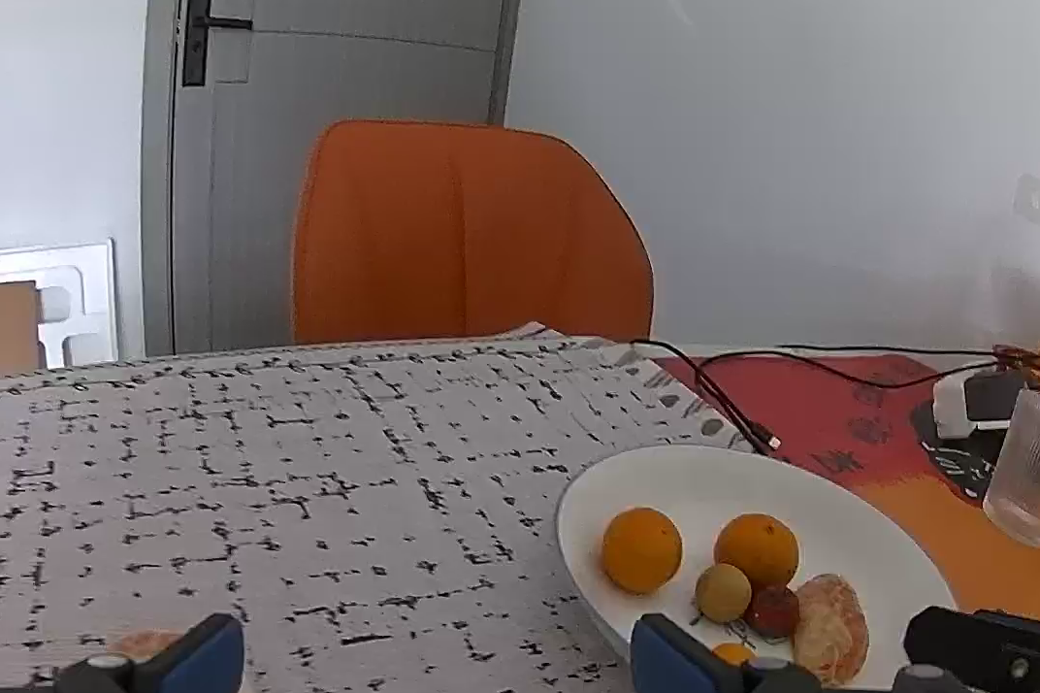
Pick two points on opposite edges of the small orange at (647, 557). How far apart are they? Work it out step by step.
Physical span ~ 3.8 cm
Endpoints: (611, 520), (669, 579)
Span in the image = sqrt((669 - 611)**2 + (579 - 520)**2) = 83 px
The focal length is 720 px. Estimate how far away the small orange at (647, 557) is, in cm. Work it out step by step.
Depth = focal length * physical span / span in the image = 720 * 3.8 / 83 = 33.0 cm
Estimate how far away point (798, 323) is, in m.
1.006
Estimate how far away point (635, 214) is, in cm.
133.3
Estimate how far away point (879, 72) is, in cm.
76.5
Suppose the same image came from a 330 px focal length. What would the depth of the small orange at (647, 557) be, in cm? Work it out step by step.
Depth = focal length * physical span / span in the image = 330 * 3.8 / 83 = 15.1 cm
